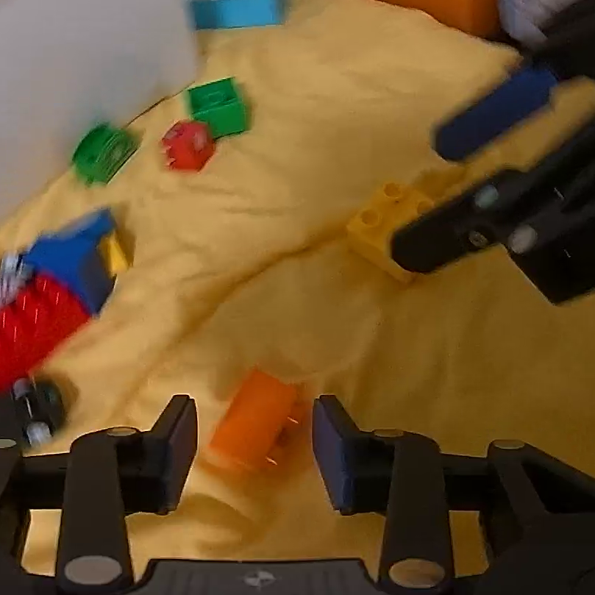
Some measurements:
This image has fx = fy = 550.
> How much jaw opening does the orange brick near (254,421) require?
Approximately 0.9in
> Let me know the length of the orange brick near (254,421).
Approximately 1.5in
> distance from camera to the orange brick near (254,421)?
Approximately 7.1in
